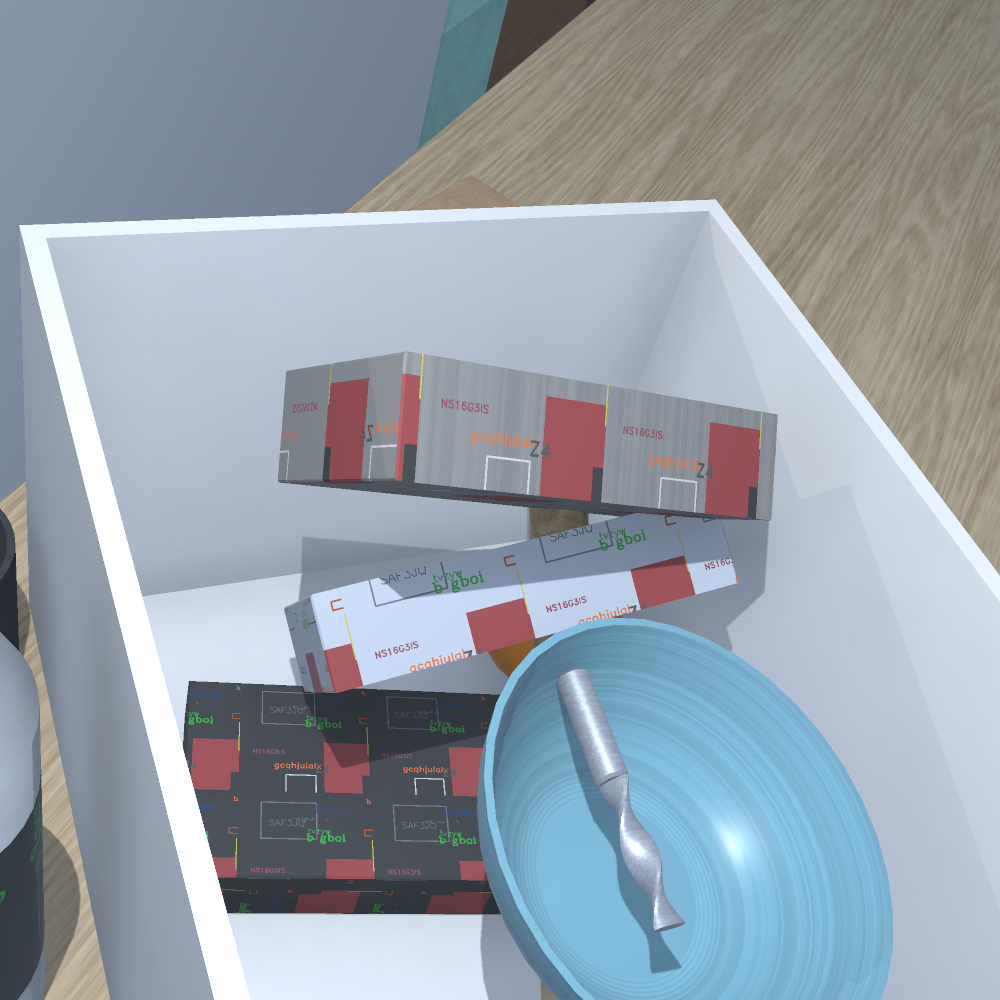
Looking at this photo, what's the depth of pixel (450,348)?
=> 61.5 centimeters
Tell me how far into the scene the bowl at pixel (712,816) sits, measured from the camera.
=> 53.1 centimeters
Where along the depth axis is pixel (957,354), counting from the camera?
=> 97.4 centimeters
